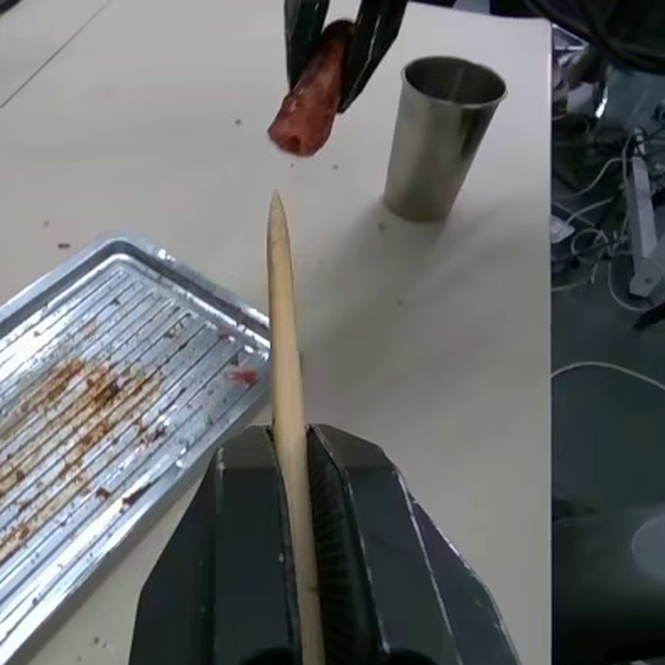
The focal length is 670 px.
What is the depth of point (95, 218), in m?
0.40
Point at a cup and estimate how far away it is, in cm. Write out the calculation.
Location: (451, 93)
Opposite edges: (393, 211), (464, 62)
Size in the image = sqrt((464 - 393)^2 + (211 - 62)^2) = 165 px
True size: about 9.4 cm
Depth = focal length * true size / size in the image = 670 * 9.4 / 165 = 38.2 cm
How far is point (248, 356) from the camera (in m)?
0.33
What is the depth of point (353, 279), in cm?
37.1
